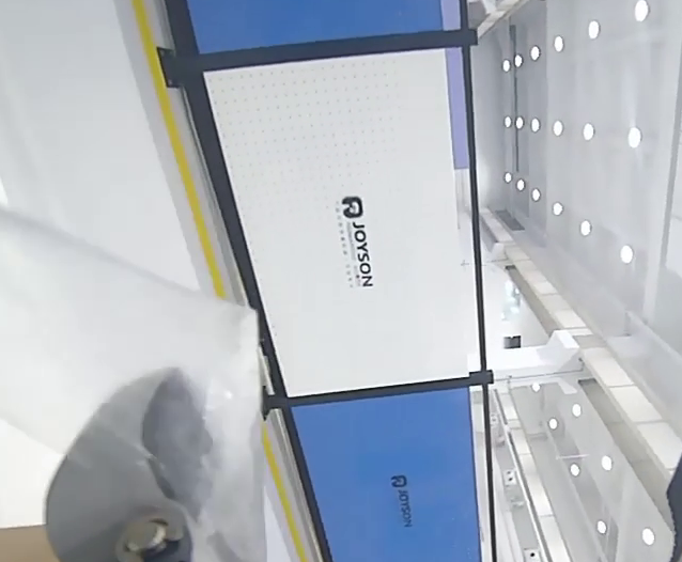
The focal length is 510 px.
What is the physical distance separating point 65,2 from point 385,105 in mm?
1069

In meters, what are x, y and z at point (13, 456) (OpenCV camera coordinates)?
(-0.226, 0.121, 0.376)

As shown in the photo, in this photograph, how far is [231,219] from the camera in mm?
2405

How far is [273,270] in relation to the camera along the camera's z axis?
8.042 ft

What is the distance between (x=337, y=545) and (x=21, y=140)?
2.52 m

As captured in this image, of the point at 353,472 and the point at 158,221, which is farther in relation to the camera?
the point at 353,472

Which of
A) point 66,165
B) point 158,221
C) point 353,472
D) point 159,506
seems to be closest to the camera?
point 159,506

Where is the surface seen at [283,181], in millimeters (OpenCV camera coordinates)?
(-227, -409, 2337)

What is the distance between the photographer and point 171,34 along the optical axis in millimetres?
2263

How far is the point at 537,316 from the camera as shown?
6814mm

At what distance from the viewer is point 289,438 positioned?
2.72 meters

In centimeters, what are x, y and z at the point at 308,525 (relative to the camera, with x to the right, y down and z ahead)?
(-22.0, 144.9, 294.5)

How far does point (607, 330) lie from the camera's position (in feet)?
20.65

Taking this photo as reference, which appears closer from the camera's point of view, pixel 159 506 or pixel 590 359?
pixel 159 506

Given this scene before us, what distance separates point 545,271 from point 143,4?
20.660 feet

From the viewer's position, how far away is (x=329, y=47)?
2183 mm

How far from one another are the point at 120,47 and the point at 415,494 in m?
2.36

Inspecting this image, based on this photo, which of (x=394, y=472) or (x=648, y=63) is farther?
(x=648, y=63)

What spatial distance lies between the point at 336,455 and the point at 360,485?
244 millimetres

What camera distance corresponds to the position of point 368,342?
2.50 metres

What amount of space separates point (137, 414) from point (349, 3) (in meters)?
2.29

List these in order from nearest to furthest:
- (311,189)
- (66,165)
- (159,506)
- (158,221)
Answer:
(159,506)
(66,165)
(158,221)
(311,189)

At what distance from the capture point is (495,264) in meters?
7.41
